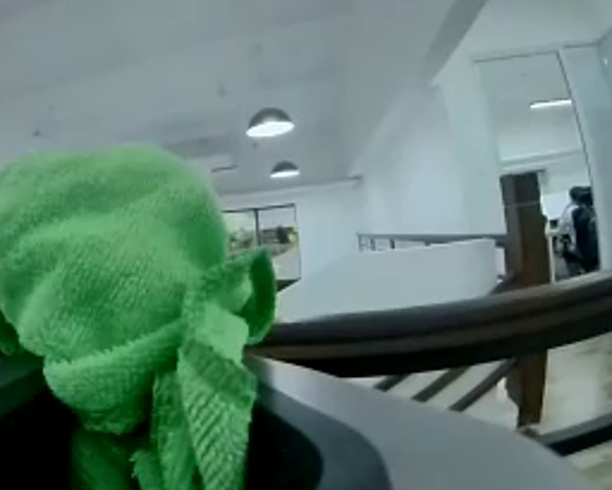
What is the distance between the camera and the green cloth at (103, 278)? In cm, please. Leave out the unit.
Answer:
6.9
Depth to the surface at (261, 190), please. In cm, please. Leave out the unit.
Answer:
712.9
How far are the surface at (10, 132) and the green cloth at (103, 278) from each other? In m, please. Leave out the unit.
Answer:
5.929
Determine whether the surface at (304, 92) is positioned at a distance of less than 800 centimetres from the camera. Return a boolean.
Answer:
true
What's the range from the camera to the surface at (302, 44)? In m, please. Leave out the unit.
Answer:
4.152
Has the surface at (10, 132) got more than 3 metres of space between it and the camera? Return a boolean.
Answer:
true
